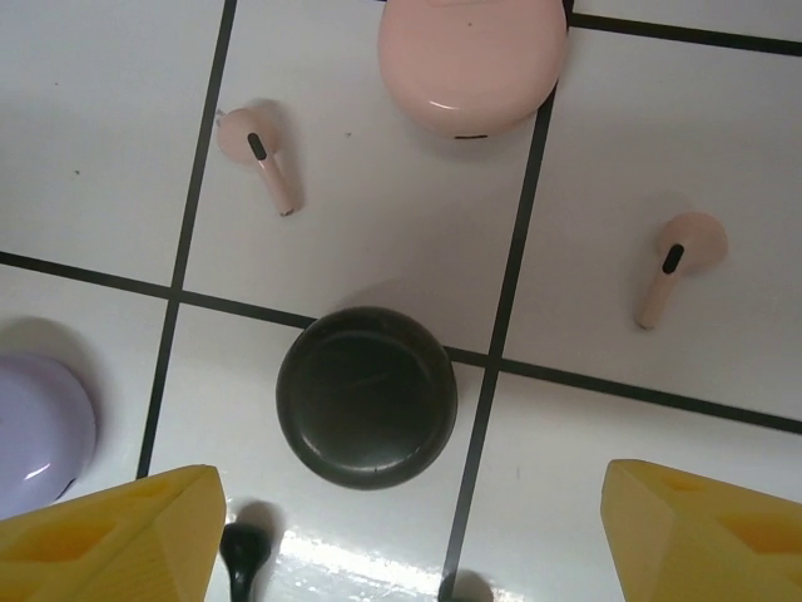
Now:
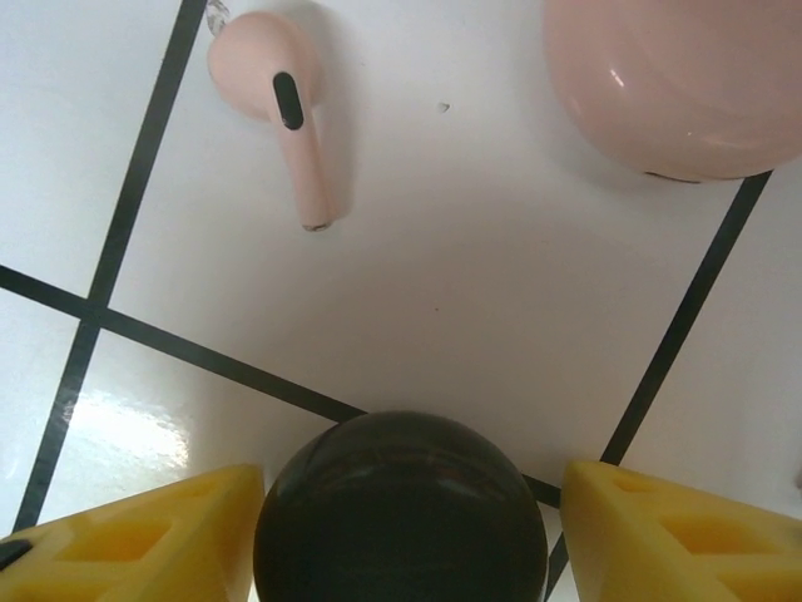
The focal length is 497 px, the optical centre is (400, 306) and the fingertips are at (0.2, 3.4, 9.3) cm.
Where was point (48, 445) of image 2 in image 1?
[157, 381]
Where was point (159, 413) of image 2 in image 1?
[219, 344]
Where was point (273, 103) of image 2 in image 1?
[250, 151]
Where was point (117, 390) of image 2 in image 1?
[193, 337]
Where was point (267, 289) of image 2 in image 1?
[266, 256]
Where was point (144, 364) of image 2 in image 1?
[207, 319]
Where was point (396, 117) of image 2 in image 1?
[322, 146]
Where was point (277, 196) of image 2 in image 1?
[264, 204]
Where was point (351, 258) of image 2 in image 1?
[310, 229]
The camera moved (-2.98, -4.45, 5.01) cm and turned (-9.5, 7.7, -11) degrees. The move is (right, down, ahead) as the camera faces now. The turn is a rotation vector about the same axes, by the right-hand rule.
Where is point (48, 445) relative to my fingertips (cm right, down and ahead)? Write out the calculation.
Same point in image 1: (157, 381)
Lens distortion: small
Corrected for the turn = (157, 381) rotated by (9.5, -7.7, 11) degrees = (66, 243)
Shift in y = 243 − 445 = -202 px
Pixels from centre = 243 − 306 = -63 px
Depth = (focal length × move down − pixels from centre × move ahead) / shift = (497 × (-4.45) − (-63) × 5.01) / (-202) = (-2211.65 − (-315.63)) / (-202) = -1896.02 / (-202) = 9.4 cm
Right of the camera = (x − centre x) × depth / focal length = (48 − 400) × 9.4 / 497 = -6.7 cm
Down from the camera = (y − centre y) × depth / focal length = (445 − 306) × 9.4 / 497 = 2.6 cm
From the fingertips = (right, down, depth) − fingertips = (-6.7, 2.6, 9.4) − (0.2, 3.4, 9.3) = (-6.9, -0.8, 0.1) cm
Between the fingers? no
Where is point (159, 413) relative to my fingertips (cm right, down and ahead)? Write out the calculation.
Same point in image 1: (219, 344)
Lens distortion: small
Corrected for the turn = (219, 344) rotated by (9.5, -7.7, 11) degrees = (141, 217)
Shift in y = 217 − 413 = -196 px
Pixels from centre = 217 − 306 = -89 px
Depth = (focal length × move down − pixels from centre × move ahead) / shift = (497 × (-4.45) − (-89) × 5.01) / (-196) = (-2211.65 − (-445.89)) / (-196) = -1765.76 / (-196) = 9.0 cm
Right of the camera = (x − centre x) × depth / focal length = (159 − 400) × 9.0 / 497 = -4.4 cm
Down from the camera = (y − centre y) × depth / focal length = (413 − 306) × 9.0 / 497 = 1.9 cm
From the fingertips = (right, down, depth) − fingertips = (-4.4, 1.9, 9.0) − (0.2, 3.4, 9.3) = (-4.6, -1.5, -0.3) cm
Between the fingers? maybe
